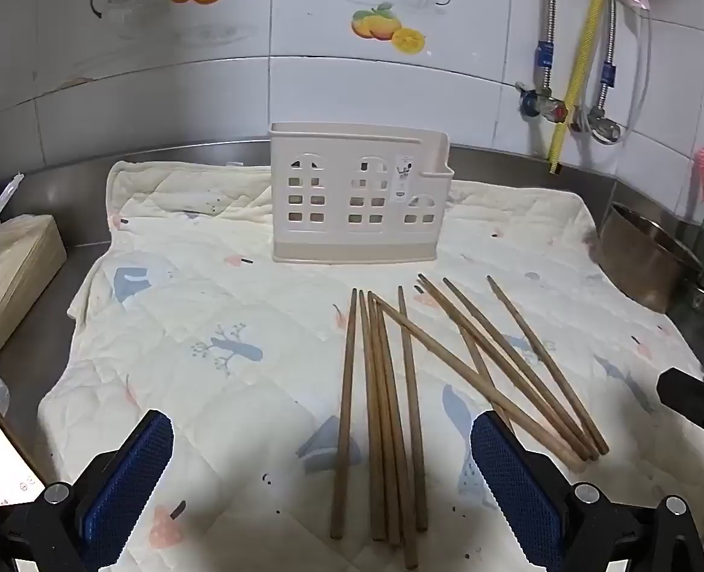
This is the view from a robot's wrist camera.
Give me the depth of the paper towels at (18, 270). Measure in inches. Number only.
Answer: 11.0
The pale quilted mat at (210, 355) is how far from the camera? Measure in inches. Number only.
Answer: 10.8
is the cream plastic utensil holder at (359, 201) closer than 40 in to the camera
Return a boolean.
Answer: true
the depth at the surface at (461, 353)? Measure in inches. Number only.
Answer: 12.0
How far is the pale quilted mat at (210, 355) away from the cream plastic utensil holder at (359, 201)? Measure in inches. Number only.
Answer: 8.2
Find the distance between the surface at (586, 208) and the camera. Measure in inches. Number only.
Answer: 22.6
